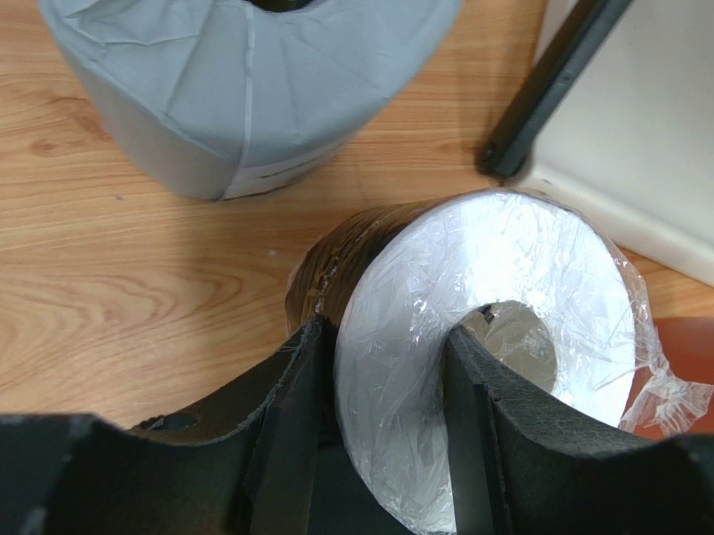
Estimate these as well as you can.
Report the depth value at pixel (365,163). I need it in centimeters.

25.1

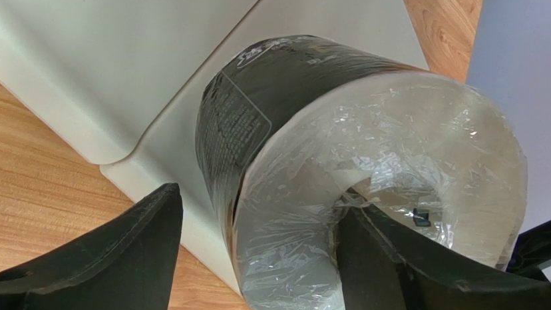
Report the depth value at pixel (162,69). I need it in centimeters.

19.5

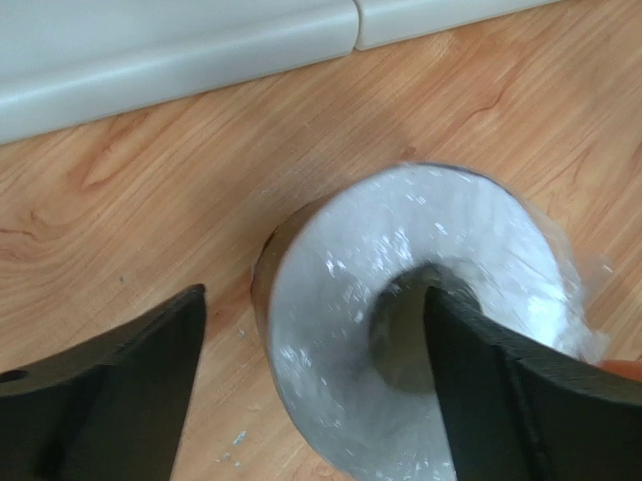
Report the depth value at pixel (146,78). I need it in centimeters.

19.5

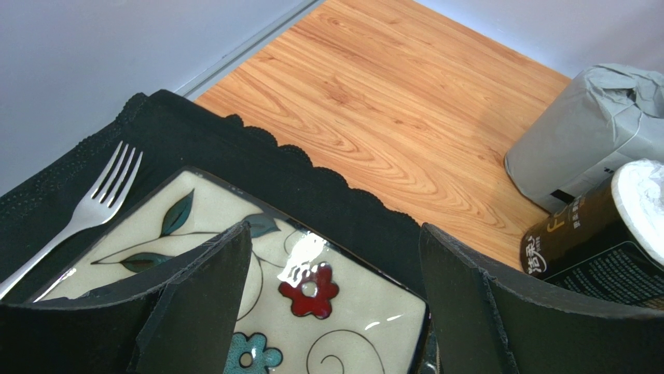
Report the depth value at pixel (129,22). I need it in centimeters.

29.2

